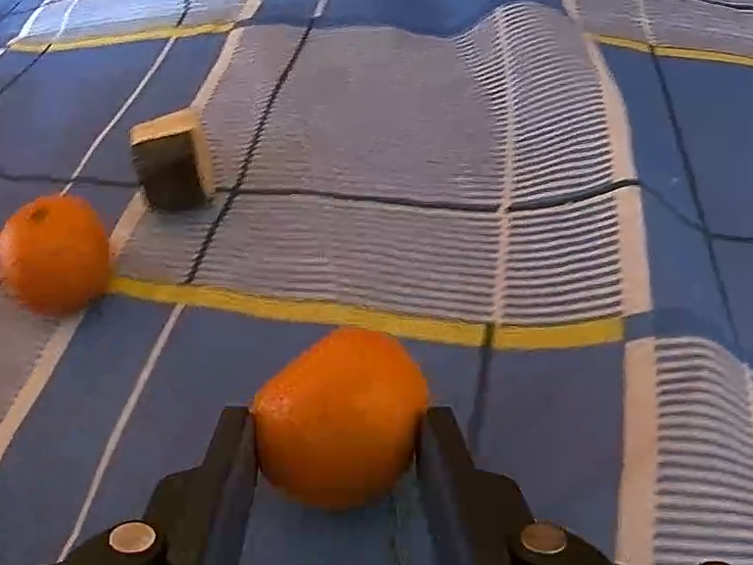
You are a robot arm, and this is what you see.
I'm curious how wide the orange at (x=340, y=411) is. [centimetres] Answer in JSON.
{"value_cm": 3.9}
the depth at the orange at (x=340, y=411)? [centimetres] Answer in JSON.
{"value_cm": 11.4}
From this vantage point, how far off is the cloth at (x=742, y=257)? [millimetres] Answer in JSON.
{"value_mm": 162}
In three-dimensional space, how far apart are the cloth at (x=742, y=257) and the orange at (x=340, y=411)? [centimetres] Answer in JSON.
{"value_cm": 14.2}
